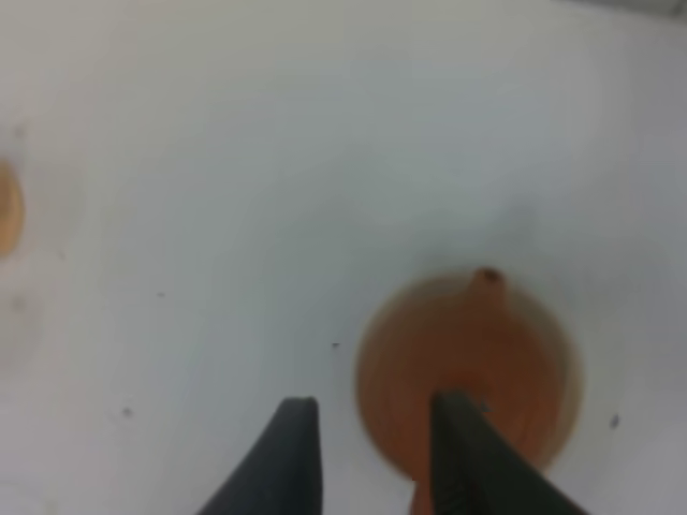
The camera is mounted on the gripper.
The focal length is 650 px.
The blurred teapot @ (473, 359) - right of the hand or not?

yes

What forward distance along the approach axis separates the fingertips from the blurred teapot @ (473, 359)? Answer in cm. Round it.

16 cm

